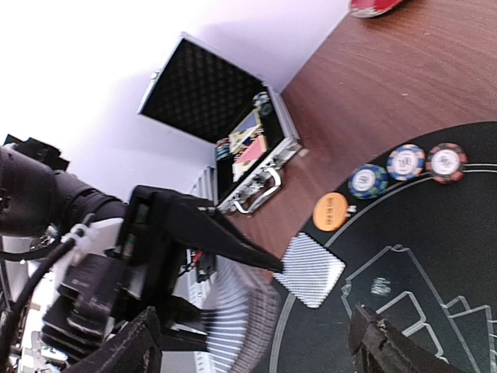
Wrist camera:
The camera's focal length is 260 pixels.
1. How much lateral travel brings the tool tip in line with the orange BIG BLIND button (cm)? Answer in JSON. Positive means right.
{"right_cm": 9.2}
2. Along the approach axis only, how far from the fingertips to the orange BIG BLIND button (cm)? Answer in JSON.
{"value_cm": 21.0}
